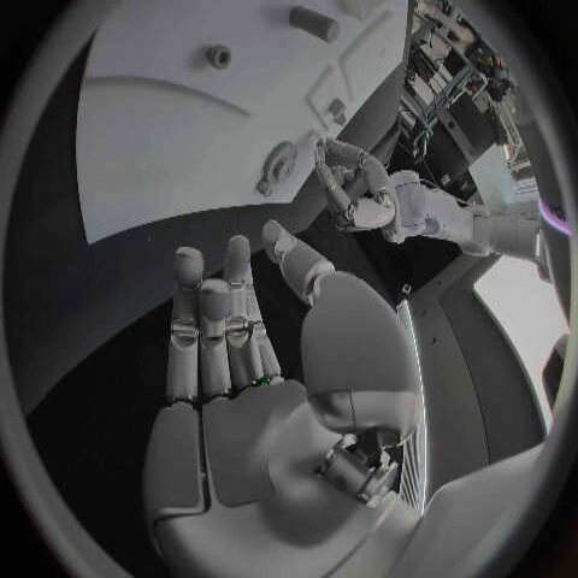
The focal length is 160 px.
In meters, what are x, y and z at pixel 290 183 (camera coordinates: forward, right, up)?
(0.317, 0.013, 0.176)

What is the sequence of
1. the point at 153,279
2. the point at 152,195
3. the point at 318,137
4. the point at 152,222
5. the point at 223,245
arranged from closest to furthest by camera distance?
1. the point at 152,195
2. the point at 152,222
3. the point at 153,279
4. the point at 318,137
5. the point at 223,245

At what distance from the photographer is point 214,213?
21.9 cm

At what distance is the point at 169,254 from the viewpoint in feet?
0.656

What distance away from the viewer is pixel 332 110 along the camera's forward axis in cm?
18.6

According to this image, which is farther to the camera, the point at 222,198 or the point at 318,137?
the point at 318,137

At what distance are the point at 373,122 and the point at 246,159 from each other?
0.440 metres

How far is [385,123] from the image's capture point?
1.326 feet

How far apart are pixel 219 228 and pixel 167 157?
155 millimetres

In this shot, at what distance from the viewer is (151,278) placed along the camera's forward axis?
197mm

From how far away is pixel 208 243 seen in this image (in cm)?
26.6

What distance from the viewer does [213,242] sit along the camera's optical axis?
276 millimetres

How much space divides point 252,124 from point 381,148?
97.4 centimetres

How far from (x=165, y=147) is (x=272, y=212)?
0.295m

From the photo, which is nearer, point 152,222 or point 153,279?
point 152,222

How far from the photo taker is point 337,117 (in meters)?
0.192

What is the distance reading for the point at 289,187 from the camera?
32.5 cm

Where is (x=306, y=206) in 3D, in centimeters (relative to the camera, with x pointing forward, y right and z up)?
(53.2, 7.6, 22.4)

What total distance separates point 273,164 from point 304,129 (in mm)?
69

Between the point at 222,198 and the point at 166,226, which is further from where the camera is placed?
the point at 222,198

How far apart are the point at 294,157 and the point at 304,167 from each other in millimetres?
91

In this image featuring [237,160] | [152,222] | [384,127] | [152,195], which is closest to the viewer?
[152,195]

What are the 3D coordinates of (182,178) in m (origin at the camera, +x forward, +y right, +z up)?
(0.131, -0.103, 0.088)
